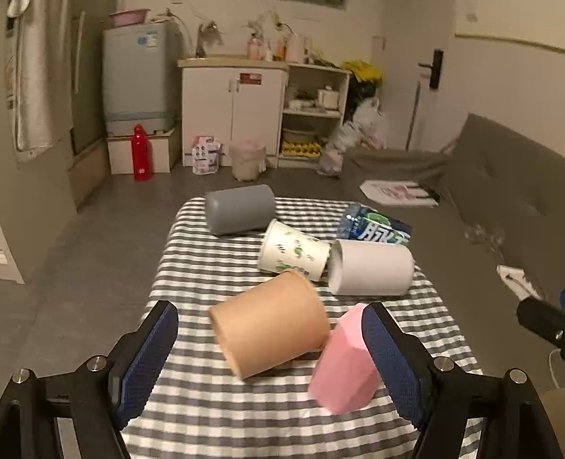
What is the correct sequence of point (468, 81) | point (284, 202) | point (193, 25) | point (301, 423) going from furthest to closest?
point (193, 25), point (468, 81), point (284, 202), point (301, 423)

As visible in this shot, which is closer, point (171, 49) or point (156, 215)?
point (156, 215)

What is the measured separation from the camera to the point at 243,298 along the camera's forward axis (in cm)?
24.5

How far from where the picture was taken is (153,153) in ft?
5.955

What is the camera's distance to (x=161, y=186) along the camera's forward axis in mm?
1737

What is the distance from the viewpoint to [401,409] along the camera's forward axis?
70 mm

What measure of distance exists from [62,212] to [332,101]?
78.67 inches

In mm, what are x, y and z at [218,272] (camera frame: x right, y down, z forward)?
(-86, 58, 378)

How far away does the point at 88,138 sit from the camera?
1489 millimetres

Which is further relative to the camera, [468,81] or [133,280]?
[468,81]

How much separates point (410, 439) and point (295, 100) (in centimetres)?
222.5

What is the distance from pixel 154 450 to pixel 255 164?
177.8 cm

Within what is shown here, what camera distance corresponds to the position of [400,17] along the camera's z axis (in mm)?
1615

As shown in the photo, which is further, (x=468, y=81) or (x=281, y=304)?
(x=468, y=81)

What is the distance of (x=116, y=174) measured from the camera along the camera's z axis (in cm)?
181.8

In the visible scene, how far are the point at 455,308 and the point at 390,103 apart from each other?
176.7 centimetres

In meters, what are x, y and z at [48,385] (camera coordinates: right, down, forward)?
(-0.069, 0.047, 0.055)

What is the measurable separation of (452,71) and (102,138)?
2.278 meters

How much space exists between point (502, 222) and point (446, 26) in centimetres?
119.9

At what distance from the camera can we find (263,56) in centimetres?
180.0

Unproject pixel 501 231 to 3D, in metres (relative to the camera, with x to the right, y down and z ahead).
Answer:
(0.832, 0.006, 0.864)

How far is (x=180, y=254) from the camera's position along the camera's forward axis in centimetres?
39.9

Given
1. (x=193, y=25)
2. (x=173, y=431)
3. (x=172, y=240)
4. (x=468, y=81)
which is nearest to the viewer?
(x=173, y=431)
